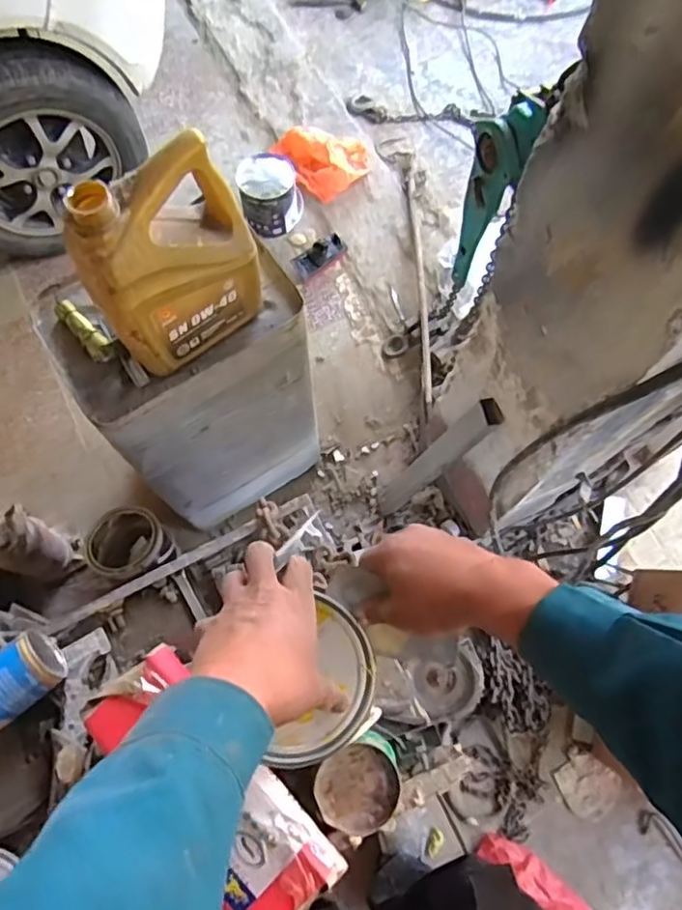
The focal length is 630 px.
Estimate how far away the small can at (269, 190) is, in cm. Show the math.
Edges: (257, 153), (281, 237)
Physical span ~ 23.5 cm
Span in pixels = sqrt((281 - 257)**2 + (237 - 153)**2) = 87 px
Depth = focal length * physical span / span in pixels = 630 * 23.5 / 87 = 170.2 cm
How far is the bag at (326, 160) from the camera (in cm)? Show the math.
Edges: (292, 127), (347, 190)
Physical span ~ 23.6 cm
Span in pixels = sqrt((347 - 292)**2 + (190 - 127)**2) = 84 px
Depth = focal length * physical span / span in pixels = 630 * 23.6 / 84 = 177.0 cm
